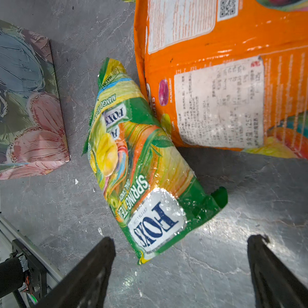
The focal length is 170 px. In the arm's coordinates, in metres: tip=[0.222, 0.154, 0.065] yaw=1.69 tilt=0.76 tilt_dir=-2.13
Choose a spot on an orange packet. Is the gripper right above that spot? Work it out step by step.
Orange packet: pixel (246, 80)
Going straight down, the gripper lands at: (198, 229)
Error right in the image ≈ 0.028 m
Error up in the image ≈ 0.085 m
Image right, in the arm's axes = (cos(yaw), sin(yaw)) = (cos(1.69), sin(1.69)) = (-0.119, 0.993)
Image up, in the arm's axes = (-sin(yaw), cos(yaw)) = (-0.993, -0.119)
Move = error right × image right + error up × image up = 0.028 × (-0.119, 0.993) + 0.085 × (-0.993, -0.119) = (-0.088, 0.018) m
New position = tip + move = (0.222, 0.154) + (-0.088, 0.018) = (0.134, 0.172) m
Length of the move = √((-0.088)² + 0.018²) = 0.090 m
Lined up (within 0.02 m)? 0.090 ≥ 0.02, so no
